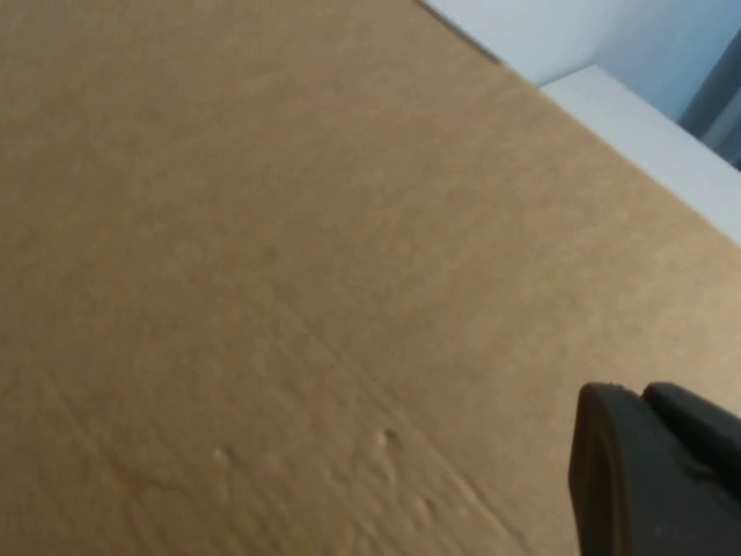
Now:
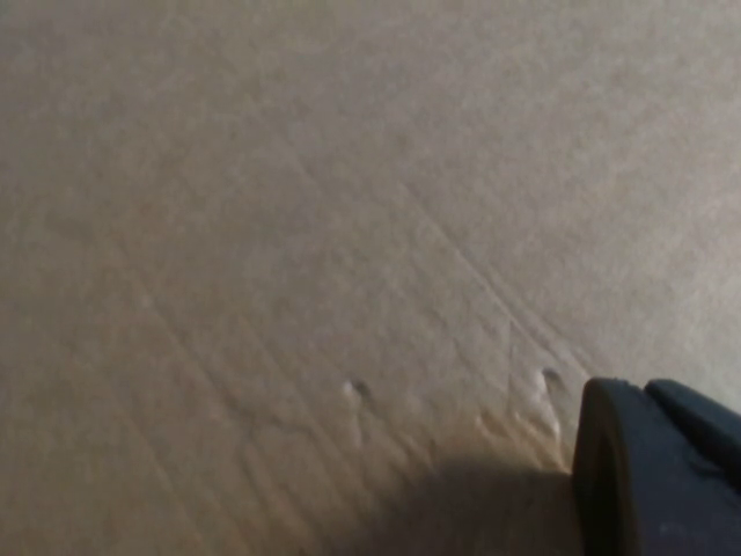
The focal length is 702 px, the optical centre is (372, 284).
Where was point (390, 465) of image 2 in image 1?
[252, 512]
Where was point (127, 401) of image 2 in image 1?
[33, 472]
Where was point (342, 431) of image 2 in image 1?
[212, 487]
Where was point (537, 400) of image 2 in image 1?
[378, 454]
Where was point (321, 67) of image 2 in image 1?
[205, 196]
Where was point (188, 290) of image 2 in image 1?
[86, 380]
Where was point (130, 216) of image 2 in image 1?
[40, 323]
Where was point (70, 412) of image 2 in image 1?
out of view
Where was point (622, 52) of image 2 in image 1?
[455, 174]
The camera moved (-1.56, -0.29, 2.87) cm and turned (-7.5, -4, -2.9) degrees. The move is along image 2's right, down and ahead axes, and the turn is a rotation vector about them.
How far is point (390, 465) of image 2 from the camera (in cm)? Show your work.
Match in image 1: (252, 512)
Lens distortion: small
Corrected for the turn = (252, 512) rotated by (7.5, 4, 2.9) degrees = (296, 408)
Disparity in x = 296 - 390 = -94 px
Pixels from centre = 296 - 372 = -76 px
Depth = (focal length · move right - pixels from centre · move ahead) / disparity = (702 · (-1.56) - (-76) · 2.87) / (-94) = (-1095.12 - (-218.12)) / (-94) = -877 / (-94) = 9.3 cm
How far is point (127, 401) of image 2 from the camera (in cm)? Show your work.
Match in image 1: (33, 472)
Lens distortion: small
Corrected for the turn = (33, 472) rotated by (7.5, 4, 2.9) degrees = (93, 357)
Disparity in y = 357 - 401 = -44 px
Pixels from centre = 357 - 284 = 73 px
Depth = (focal length · move down - pixels from centre · move ahead) / disparity = (702 · (-0.29) - 73 · 2.87) / (-44) = (-203.58 - 209.51) / (-44) = -413.09 / (-44) = 9.4 cm
